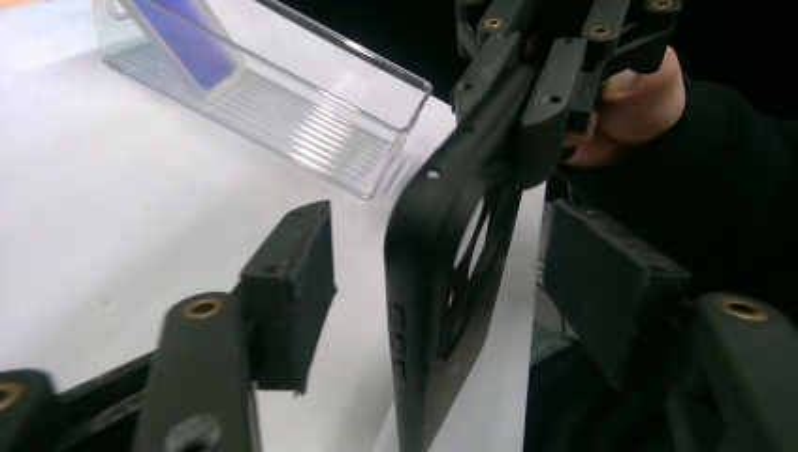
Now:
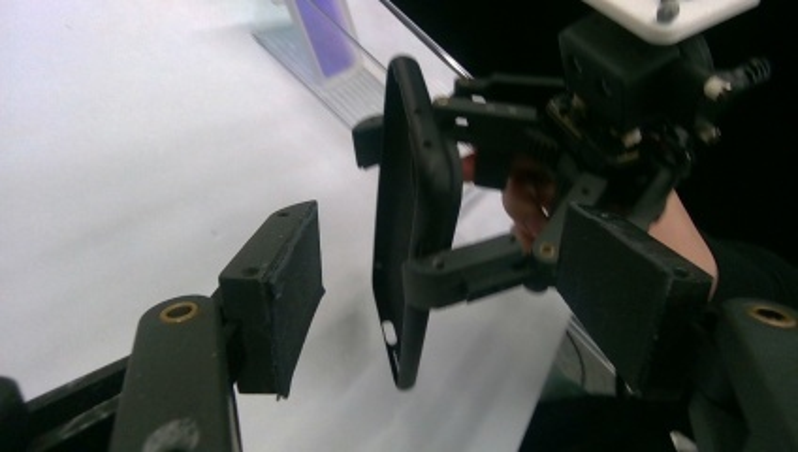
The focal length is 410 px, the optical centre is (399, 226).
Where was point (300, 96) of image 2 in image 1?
[180, 118]
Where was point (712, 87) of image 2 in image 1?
moved
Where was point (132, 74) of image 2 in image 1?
out of view
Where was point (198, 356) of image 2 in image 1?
on the gripper
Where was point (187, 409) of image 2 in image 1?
on the gripper
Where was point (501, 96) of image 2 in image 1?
moved
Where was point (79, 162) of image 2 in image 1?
out of view
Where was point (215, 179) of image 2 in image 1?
[96, 239]
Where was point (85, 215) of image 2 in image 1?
out of view
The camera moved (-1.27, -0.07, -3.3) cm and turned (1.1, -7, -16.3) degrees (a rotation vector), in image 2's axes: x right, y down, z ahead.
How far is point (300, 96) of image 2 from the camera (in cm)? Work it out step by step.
Match in image 1: (180, 118)
Lens distortion: small
Corrected for the turn = (180, 118) rotated by (-1.1, 7, 16.3) degrees = (276, 84)
Parallax in x = 276 - 300 = -24 px
Pixels from centre = 276 - 399 = -123 px
Depth = (focal length × move right - pixels from centre × move ahead) / parallax = (410 × (-1.27) - (-123) × (-3.3)) / (-24) = (-520.7 - 405.9) / (-24) = -926.6 / (-24) = 38.6 cm
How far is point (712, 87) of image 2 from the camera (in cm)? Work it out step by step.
Match in image 1: it moved, so can't triangulate
Depth ≈ 14.0 cm
